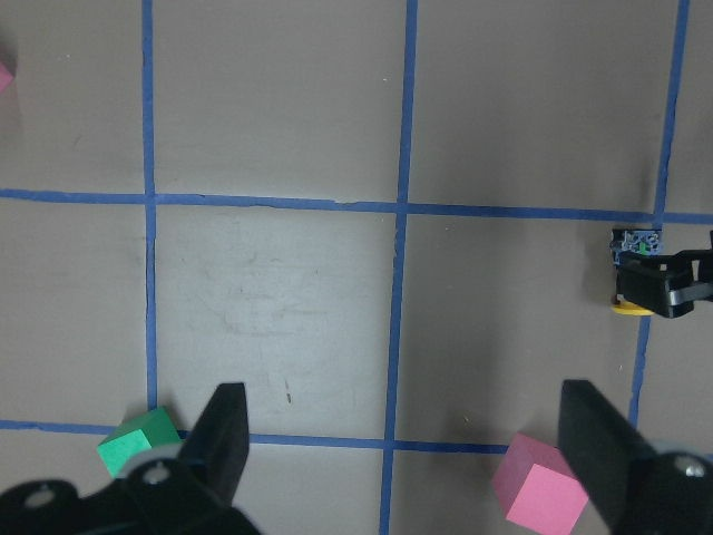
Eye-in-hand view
From the viewpoint of this photo, the spot at (x=256, y=360) is 515 millimeters away.
The direct distance between the spot at (x=313, y=416) and the spot at (x=574, y=271) works out to 291 millimeters.
Of the spot at (x=329, y=136) and the spot at (x=158, y=495), the one nearer the lens is the spot at (x=158, y=495).
The distance between the lens and the spot at (x=350, y=197) is 490 millimeters.
The estimated distance from the spot at (x=158, y=495) to the spot at (x=247, y=265) is 418 millimeters.
The distance between the lens and the spot at (x=574, y=271) is 495 millimeters.
The actual distance between the spot at (x=329, y=136) and the spot at (x=256, y=360) is close to 228 millimeters.
The spot at (x=313, y=416) lies at roughly 522 millimeters from the camera.
